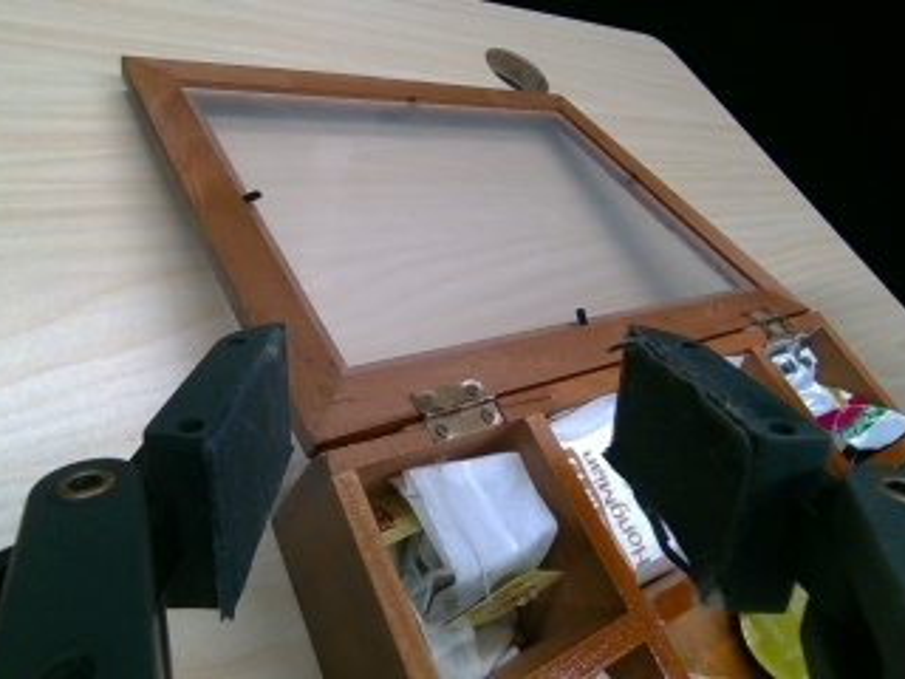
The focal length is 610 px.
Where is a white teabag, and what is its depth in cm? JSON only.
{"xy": [485, 516], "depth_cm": 15.7}
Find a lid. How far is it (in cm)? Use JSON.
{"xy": [439, 227], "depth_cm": 28.8}
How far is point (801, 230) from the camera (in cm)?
47.4
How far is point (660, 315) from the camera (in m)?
0.239
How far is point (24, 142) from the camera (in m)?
0.219
